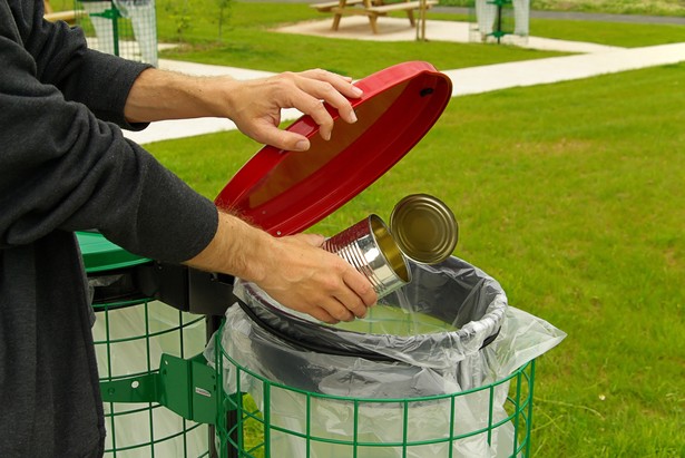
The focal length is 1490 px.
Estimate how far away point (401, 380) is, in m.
1.467
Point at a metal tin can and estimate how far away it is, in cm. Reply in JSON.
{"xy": [372, 254], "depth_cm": 149.9}
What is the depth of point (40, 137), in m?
1.282
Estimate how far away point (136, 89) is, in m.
1.608
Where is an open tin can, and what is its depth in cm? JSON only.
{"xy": [398, 241], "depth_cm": 163.8}
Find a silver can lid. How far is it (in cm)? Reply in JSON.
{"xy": [424, 229], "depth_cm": 162.0}
